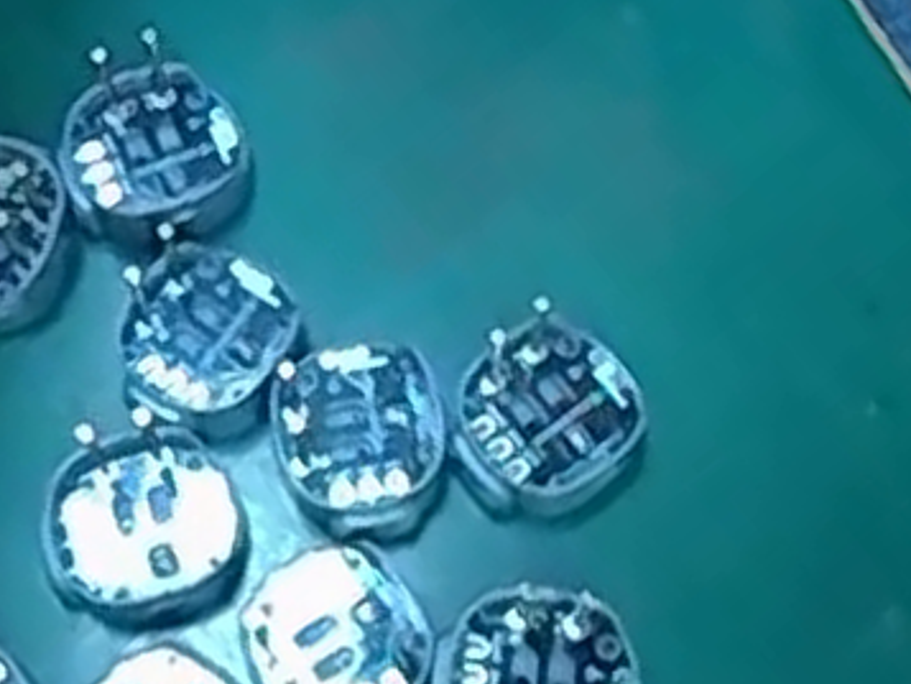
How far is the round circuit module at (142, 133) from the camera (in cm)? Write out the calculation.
Endpoints: (146, 28), (146, 240)
Physical size: about 3.4 cm
Size in pixels = 240 - 28 = 212 px
Focal length: about 1800 px
Distance from the camera = focal length * physical size / size in pixels = 1800 * 3.4 / 212 = 28.9 cm
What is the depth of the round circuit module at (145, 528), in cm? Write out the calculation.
Endpoints: (42, 528), (249, 528)
Physical size: about 3.0 cm
Size in pixels = 249 - 42 = 207 px
Distance from the camera = focal length * physical size / size in pixels = 1800 * 3.0 / 207 = 26.1 cm
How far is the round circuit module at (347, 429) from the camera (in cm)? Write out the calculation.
Endpoints: (359, 343), (359, 537)
Physical size: about 2.8 cm
Size in pixels = 537 - 343 = 194 px
Distance from the camera = focal length * physical size / size in pixels = 1800 * 2.8 / 194 = 26.0 cm
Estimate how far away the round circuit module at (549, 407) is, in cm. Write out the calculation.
Endpoints: (603, 342), (481, 501)
Physical size: about 3.0 cm
Size in pixels = sqrt((603 - 481)^2 + (501 - 342)^2) = 200 px
Distance from the camera = focal length * physical size / size in pixels = 1800 * 3.0 / 200 = 27.0 cm
